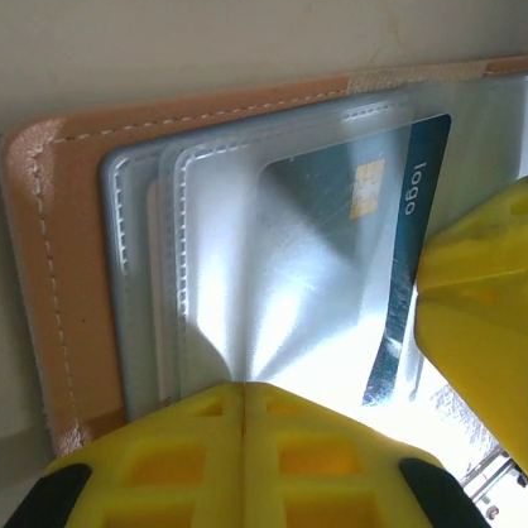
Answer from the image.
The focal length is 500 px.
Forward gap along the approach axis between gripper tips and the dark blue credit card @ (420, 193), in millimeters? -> ~32mm
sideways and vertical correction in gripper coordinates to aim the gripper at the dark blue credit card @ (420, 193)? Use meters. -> 0.04m to the right, 0.03m up
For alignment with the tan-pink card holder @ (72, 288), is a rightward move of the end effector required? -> no
